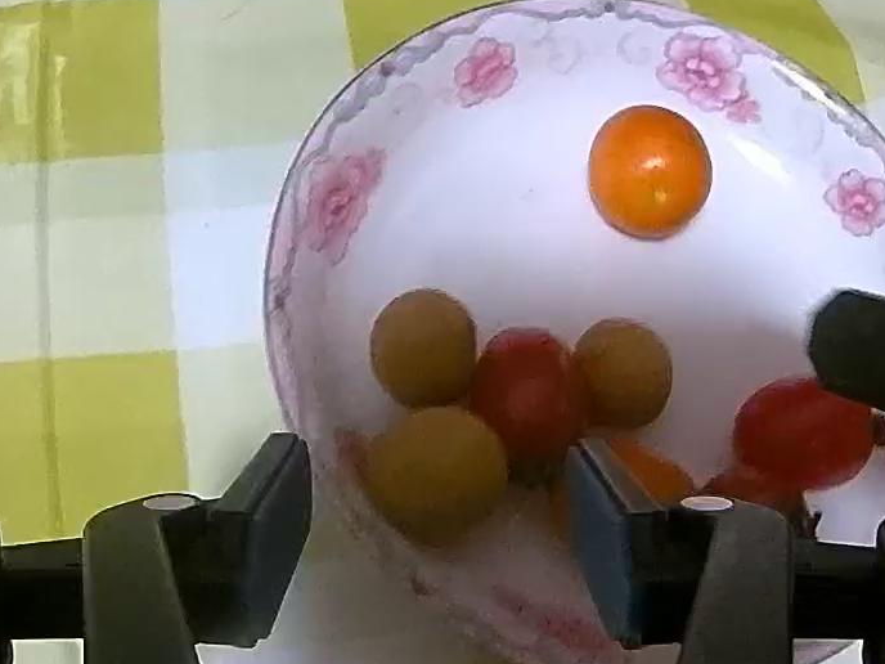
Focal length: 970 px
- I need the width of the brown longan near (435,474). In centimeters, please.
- 2.8 cm
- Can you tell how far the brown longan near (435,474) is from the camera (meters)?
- 0.187 m
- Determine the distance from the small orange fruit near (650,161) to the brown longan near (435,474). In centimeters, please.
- 10.2 cm
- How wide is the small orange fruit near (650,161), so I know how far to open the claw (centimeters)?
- 3.2 cm
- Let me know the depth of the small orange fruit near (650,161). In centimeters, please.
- 24.3 cm
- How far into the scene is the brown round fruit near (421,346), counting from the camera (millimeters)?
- 208 mm
